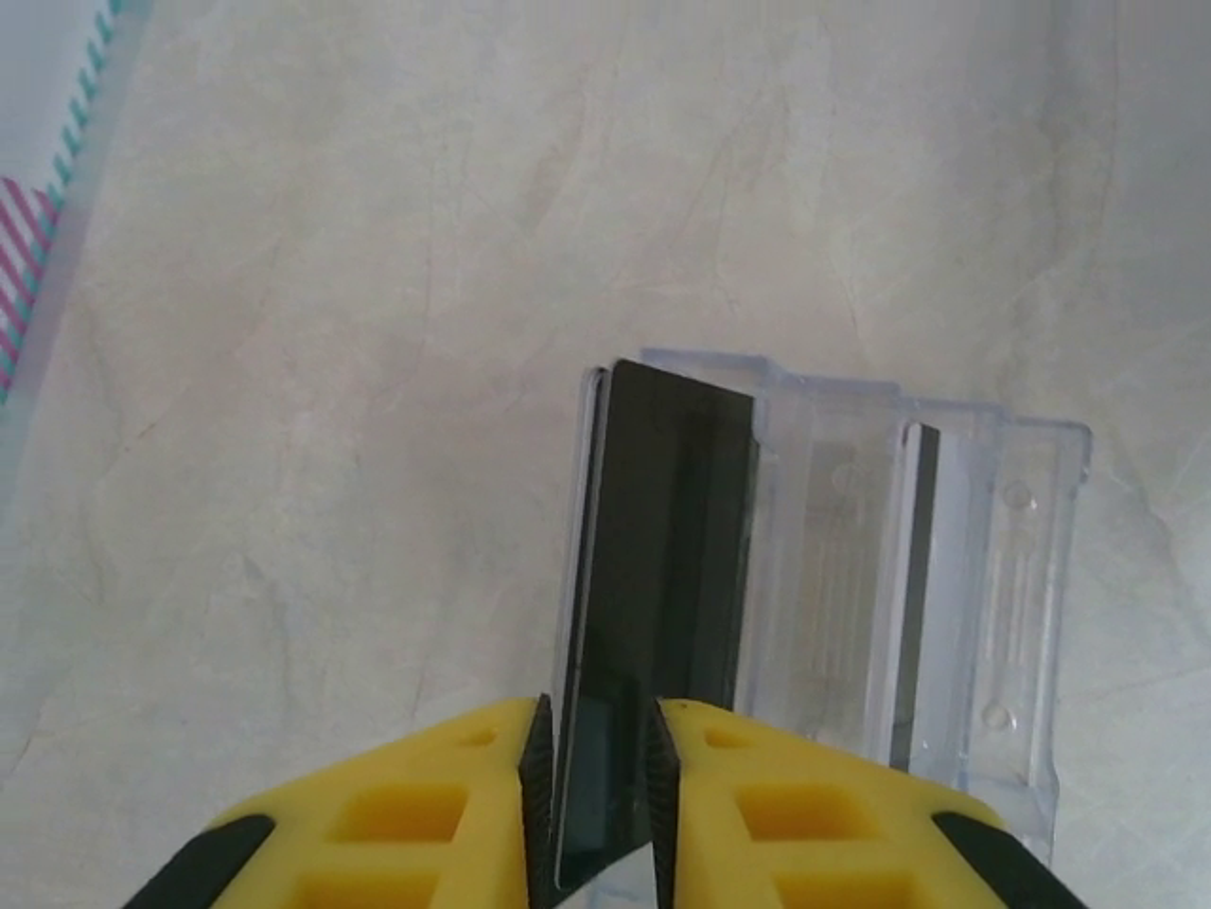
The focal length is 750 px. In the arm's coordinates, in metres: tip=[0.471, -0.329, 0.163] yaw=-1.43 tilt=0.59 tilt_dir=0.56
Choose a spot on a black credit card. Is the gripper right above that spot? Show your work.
Black credit card: at (651, 569)
Where the gripper would land: (647, 685)
Error right in the picture ≈ 0.000 m
Error up in the picture ≈ 0.019 m
Picture right, in the arm's axes = (cos(yaw), sin(yaw)) = (cos(-1.43), sin(-1.43)) = (0.140, -0.990)
Picture up, in the arm's axes = (-sin(yaw), cos(yaw)) = (0.990, 0.140)
Move = error right × picture right + error up × picture up = 0.000 × (0.140, -0.990) + 0.019 × (0.990, 0.140) = (0.019, 0.003) m
New position = tip + move = (0.471, -0.329) + (0.019, 0.003) = (0.490, -0.326) m
Length of the move = √(0.019² + 0.003²) = 0.019 m
Lined up (within 0.02 m)? 0.019 < 0.02, so yes
